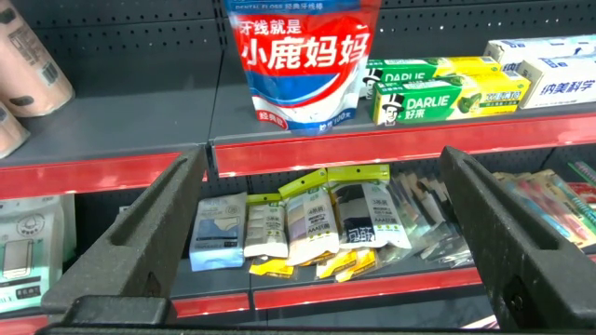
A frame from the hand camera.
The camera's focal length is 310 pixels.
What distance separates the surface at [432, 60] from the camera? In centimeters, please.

approximately 41.6 cm

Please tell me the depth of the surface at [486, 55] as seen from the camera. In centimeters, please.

approximately 43.7 cm

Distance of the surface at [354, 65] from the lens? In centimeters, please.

approximately 33.5 cm

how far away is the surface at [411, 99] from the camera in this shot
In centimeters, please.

approximately 36.0 cm

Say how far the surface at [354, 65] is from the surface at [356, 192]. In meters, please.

approximately 0.546 m

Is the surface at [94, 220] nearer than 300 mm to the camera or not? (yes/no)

no

